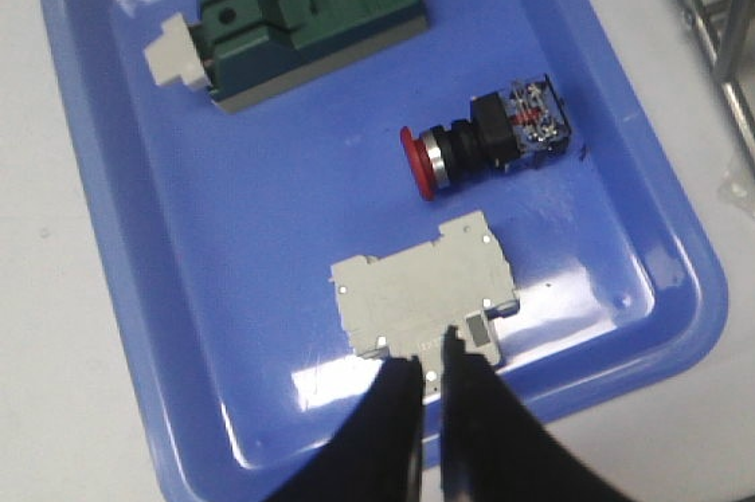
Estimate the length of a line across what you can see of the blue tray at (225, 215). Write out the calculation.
Physical span ≈ 26.4 cm
Opposite edges: (101, 251), (643, 112)
Span in the image = √((643 − 101)² + (251 − 112)²) = 560 px
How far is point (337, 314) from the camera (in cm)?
32.5
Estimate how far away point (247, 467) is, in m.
0.315
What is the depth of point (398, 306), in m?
0.285
